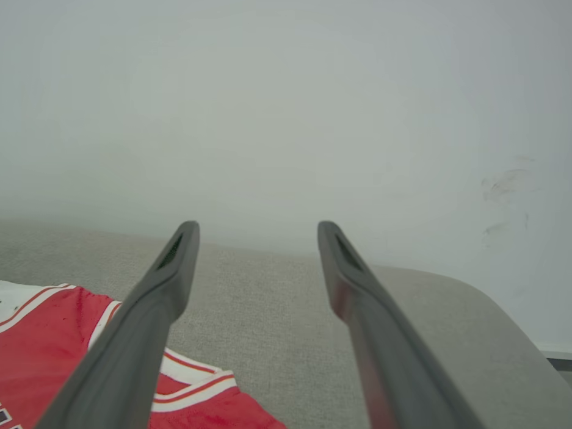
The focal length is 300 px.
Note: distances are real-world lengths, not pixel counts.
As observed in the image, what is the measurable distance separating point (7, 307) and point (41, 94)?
1.535 ft

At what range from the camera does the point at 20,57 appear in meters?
0.510

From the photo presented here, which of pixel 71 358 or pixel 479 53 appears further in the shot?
pixel 479 53

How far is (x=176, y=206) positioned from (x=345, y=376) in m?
0.477

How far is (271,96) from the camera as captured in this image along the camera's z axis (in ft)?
1.757

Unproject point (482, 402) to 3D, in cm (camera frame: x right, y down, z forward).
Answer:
(18.5, 17.8, 29.2)

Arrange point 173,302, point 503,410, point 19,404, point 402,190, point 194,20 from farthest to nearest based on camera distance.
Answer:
1. point 402,190
2. point 194,20
3. point 503,410
4. point 19,404
5. point 173,302

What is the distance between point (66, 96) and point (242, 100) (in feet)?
1.169

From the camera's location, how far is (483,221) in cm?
61.9

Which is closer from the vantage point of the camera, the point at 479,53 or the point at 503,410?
the point at 503,410

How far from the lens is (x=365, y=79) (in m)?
0.522

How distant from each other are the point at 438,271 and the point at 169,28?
2.333 ft

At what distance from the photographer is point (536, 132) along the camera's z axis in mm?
548

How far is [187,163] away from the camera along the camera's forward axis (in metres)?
0.588

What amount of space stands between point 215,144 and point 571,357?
94.5cm

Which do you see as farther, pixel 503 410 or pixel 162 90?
pixel 162 90

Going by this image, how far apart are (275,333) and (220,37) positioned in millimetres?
479

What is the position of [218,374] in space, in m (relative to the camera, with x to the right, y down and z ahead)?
(-0.060, 0.142, 0.259)

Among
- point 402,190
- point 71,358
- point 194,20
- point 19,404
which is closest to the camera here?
point 19,404

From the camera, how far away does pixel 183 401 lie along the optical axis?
235mm

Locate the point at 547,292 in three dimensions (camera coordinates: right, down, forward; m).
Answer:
(0.565, 0.169, 0.680)

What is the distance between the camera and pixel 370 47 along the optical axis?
503 millimetres

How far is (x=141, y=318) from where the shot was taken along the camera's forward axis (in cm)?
7.0
